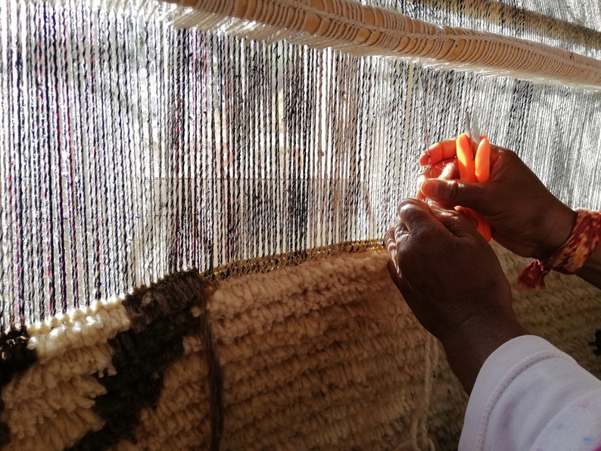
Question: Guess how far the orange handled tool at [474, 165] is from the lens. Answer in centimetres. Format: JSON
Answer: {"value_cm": 42}

